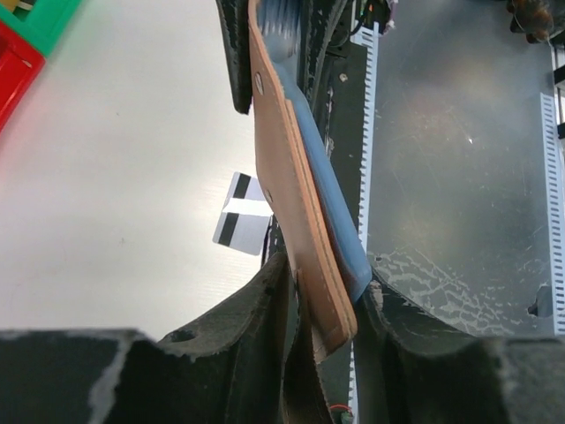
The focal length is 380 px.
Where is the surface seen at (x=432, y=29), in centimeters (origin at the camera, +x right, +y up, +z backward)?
(23.9, 29.2, -58.7)

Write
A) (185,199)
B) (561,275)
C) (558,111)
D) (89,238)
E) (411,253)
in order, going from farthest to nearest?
1. (558,111)
2. (561,275)
3. (411,253)
4. (185,199)
5. (89,238)

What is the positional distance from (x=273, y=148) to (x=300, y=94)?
18mm

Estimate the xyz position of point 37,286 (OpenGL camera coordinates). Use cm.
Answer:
(-22.1, -6.8, -37.0)

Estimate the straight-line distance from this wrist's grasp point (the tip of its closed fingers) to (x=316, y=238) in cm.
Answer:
6.7

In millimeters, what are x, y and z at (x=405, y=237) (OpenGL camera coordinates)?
(164, -34, -495)

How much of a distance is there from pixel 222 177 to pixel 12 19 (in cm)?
22.5

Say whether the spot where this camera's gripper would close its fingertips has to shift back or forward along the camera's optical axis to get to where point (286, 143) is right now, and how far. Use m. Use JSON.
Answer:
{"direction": "back", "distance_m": 0.053}

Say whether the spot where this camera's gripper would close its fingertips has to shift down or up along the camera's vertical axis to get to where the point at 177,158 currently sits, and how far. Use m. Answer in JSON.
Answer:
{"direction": "up", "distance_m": 0.077}

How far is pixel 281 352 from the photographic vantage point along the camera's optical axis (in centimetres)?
12.3

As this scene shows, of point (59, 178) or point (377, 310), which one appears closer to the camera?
point (377, 310)

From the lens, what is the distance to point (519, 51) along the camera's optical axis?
64.5 centimetres

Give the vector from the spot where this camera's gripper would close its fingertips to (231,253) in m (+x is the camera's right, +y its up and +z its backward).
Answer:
(-0.068, -0.026, -0.278)

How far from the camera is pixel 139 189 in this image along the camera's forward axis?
0.41 metres

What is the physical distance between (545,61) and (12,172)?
32.68 inches

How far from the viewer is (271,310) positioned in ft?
0.33

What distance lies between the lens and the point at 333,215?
0.09 meters

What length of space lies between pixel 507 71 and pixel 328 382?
58.5 centimetres

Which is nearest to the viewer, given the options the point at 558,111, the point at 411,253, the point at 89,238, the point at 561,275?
the point at 89,238

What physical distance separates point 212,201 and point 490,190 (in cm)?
41.6

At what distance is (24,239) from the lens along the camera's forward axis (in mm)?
374

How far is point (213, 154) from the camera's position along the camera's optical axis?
1.451ft

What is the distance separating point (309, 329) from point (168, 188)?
0.35m

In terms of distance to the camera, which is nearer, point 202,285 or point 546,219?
point 202,285

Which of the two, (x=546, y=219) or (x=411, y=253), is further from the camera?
(x=546, y=219)

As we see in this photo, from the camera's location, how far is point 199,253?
1.366ft

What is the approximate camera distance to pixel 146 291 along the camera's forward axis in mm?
395
